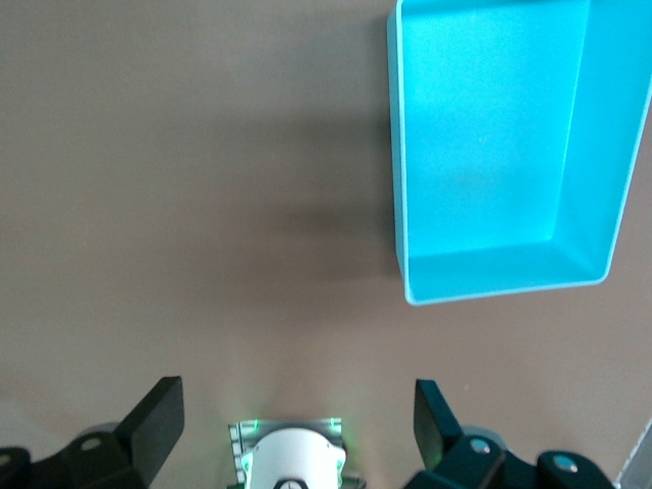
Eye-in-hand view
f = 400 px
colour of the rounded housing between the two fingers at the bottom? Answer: White
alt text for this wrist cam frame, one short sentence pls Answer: An empty bright blue bin sits on a plain brownish-grey surface, with an open gripper at the bottom edge.
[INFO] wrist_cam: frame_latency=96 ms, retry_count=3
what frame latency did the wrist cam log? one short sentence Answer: The logged frame latency was 96 ms.
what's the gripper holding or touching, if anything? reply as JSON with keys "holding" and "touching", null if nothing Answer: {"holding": null, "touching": null}
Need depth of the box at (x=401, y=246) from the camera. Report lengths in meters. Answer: approximately 0.46 m
